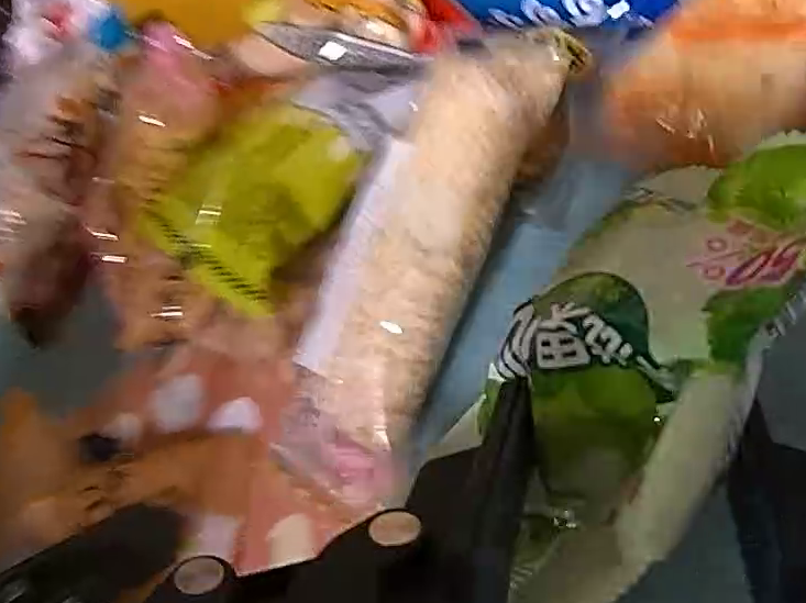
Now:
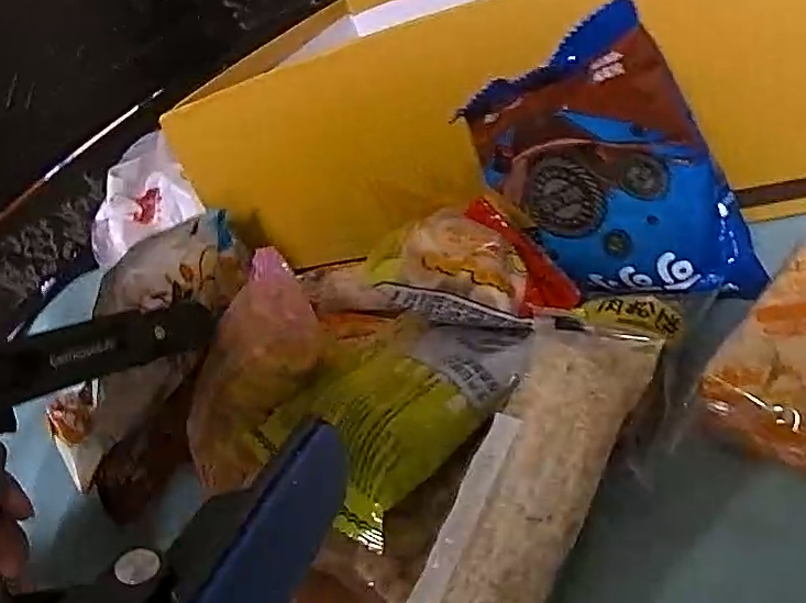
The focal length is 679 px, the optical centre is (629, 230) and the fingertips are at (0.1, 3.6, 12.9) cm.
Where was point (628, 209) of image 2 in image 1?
out of view
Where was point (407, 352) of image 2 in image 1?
[292, 100]
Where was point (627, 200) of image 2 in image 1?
out of view
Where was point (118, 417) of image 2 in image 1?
[32, 240]
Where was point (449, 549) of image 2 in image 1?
[336, 292]
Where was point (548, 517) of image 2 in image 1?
[442, 249]
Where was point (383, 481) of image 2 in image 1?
[267, 237]
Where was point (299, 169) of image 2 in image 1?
out of view
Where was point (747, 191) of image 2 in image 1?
out of view
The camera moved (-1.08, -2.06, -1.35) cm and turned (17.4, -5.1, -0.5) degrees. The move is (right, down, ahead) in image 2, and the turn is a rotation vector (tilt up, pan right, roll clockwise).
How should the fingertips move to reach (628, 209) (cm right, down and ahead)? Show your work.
Match in image 1: out of view, so can't triangulate
Depth by eye ~ 21.7 cm
Right of the camera = (x - centre x) * depth / focal length = (628 - 629) * 21.7 / 679 = 0.0 cm
Down from the camera = (y - centre y) * depth / focal length = (209 - 230) * 21.7 / 679 = -0.7 cm
Offset = (right, down, depth) - fingertips = (0.0, -0.7, 21.7) - (0.1, 3.6, 12.9) = (-0.1, -4.3, 8.8) cm
Would closing now pinch that exact spot? no
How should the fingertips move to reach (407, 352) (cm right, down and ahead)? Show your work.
Match in image 1: (292, 100)
Lens distortion: too large to triangulate
Depth by eye ~ 20.4 cm
Right of the camera ~ -7.0 cm
Down from the camera ~ 3.8 cm
Offset = (right, down, depth) - fingertips = (-7.0, 3.8, 20.4) - (0.1, 3.6, 12.9) = (-7.1, 0.2, 7.5) cm
Would closing now pinch that exact spot? no
